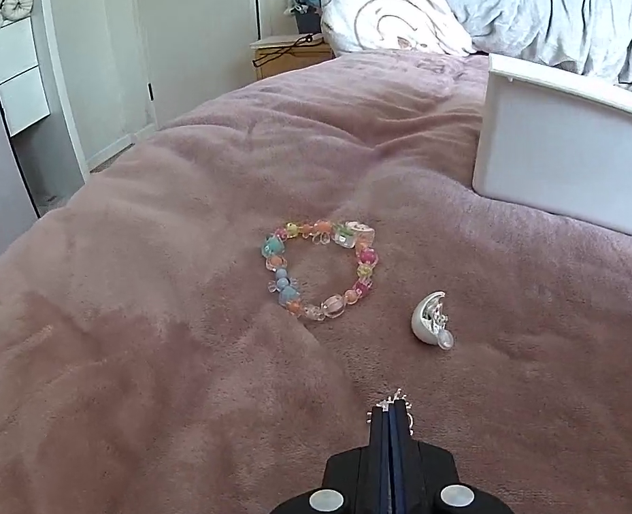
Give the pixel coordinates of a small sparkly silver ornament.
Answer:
(402, 399)

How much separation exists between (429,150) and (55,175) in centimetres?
162.3

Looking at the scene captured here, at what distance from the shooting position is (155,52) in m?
2.006

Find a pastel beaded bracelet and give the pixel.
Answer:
(320, 271)

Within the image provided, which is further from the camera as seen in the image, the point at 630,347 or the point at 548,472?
the point at 630,347

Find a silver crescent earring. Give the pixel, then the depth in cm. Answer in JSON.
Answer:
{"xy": [432, 318], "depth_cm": 19.3}

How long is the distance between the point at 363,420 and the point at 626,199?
0.833 feet

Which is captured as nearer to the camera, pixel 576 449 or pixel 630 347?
pixel 576 449

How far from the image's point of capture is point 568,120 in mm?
235

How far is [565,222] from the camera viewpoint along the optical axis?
10.38 inches

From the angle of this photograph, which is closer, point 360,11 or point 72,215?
point 72,215

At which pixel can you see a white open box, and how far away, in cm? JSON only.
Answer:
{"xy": [612, 169], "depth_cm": 23.9}

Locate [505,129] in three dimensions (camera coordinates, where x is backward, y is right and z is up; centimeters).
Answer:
(-26.1, 12.7, 9.2)

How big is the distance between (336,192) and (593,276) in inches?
7.13

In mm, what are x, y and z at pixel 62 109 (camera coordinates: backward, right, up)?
(-1242, -922, 552)

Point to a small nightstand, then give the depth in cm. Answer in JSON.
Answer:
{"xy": [292, 50], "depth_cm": 132.4}

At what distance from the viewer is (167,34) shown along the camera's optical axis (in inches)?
75.06

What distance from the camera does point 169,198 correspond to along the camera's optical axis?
279 millimetres

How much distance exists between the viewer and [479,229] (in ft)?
0.833

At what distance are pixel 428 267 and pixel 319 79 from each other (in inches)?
13.92

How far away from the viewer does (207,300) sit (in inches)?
8.40

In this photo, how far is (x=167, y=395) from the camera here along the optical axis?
0.168 m

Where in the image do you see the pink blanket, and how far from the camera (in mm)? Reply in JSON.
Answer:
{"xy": [102, 387], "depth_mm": 166}
